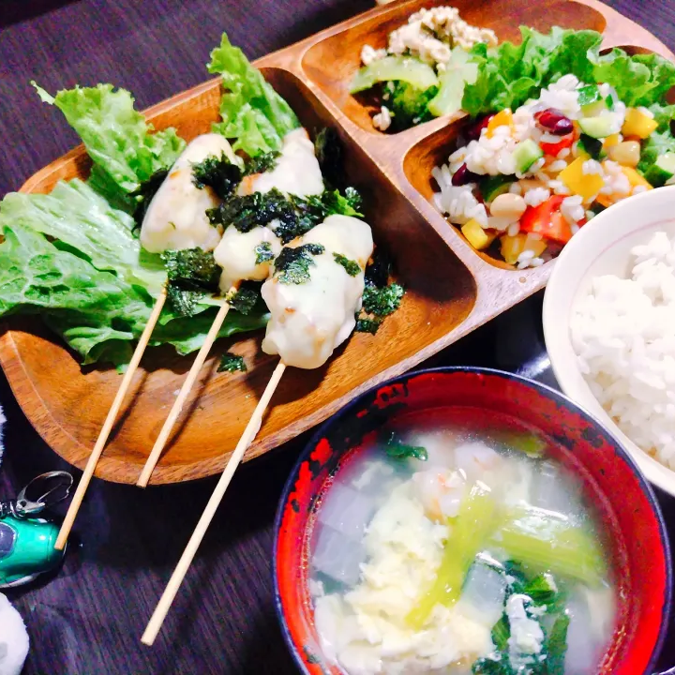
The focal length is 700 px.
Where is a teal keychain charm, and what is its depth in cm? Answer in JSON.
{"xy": [3, 539], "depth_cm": 27.1}
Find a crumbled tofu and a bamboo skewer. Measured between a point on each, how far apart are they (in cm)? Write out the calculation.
Crumbled tofu: pixel (437, 36), depth ≈ 36.4 cm
Bamboo skewer: pixel (212, 507), depth ≈ 24.2 cm
Offset across the image ≈ 23.2 cm
Depth offset = 36.4 - 24.2 = 12.2 cm
Distance = sqrt(offset across the image^2 + depth offset^2) = sqrt(23.2^2 + 12.2^2) = 26.2 cm
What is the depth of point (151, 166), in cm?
33.0
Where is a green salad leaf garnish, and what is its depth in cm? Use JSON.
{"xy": [116, 133], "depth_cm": 32.1}
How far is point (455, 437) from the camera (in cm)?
25.2
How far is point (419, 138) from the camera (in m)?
0.326
